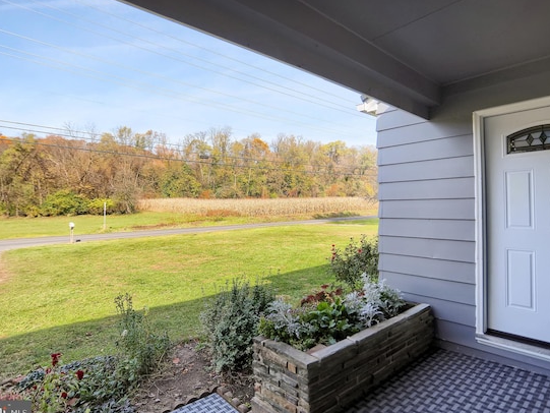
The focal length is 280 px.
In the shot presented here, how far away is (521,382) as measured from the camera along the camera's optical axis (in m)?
1.82

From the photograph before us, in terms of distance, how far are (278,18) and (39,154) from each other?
18.1ft

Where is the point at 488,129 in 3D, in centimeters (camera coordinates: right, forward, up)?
(180, 226, 65)

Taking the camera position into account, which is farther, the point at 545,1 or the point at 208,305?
the point at 208,305

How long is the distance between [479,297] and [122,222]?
6.78 m

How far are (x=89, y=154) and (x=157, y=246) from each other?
8.24 ft

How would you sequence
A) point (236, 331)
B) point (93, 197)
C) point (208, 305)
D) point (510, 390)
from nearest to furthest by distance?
1. point (510, 390)
2. point (236, 331)
3. point (208, 305)
4. point (93, 197)

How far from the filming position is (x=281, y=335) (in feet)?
5.86

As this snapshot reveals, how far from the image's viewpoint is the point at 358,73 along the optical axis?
1850 mm

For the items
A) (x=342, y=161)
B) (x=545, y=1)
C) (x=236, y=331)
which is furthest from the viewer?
(x=342, y=161)

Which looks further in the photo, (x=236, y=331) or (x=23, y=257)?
(x=23, y=257)

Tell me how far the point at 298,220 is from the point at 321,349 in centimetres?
886

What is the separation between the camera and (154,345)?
2.60 meters

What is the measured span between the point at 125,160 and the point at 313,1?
22.0ft

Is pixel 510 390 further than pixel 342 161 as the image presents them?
No

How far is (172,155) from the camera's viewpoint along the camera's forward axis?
8.19 metres

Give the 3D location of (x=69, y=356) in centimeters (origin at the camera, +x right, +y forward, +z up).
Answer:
(-205, 289, -151)

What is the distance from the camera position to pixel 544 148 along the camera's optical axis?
1.99m

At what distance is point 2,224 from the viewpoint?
4.28m

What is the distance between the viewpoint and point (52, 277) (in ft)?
16.5

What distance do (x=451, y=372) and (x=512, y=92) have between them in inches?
85.2

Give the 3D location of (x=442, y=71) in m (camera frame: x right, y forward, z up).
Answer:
(1.32, 2.12, 1.05)

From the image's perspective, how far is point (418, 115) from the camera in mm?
2422
